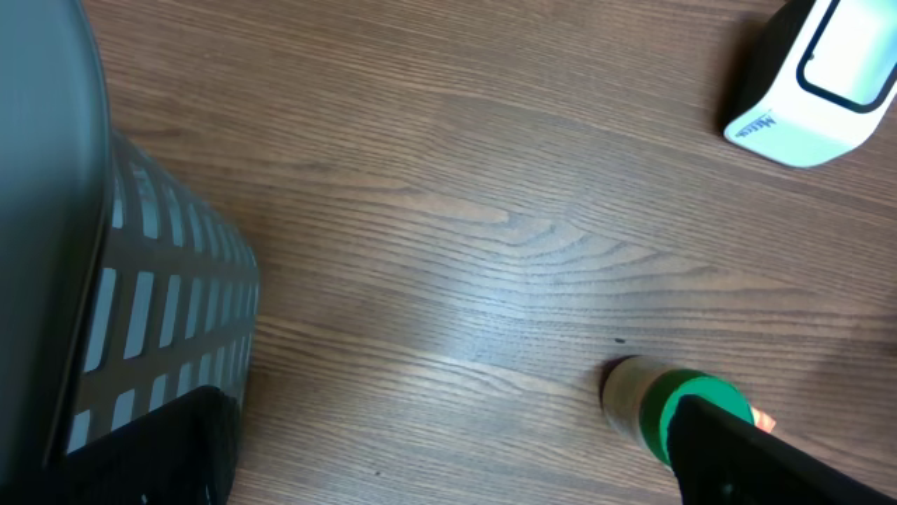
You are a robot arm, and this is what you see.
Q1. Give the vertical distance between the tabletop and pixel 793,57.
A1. It's 7 centimetres up.

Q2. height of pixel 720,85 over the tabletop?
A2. Its height is 0 centimetres.

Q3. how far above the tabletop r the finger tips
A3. The drop is 26 centimetres.

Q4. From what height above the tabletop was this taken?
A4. It's 36 centimetres up.

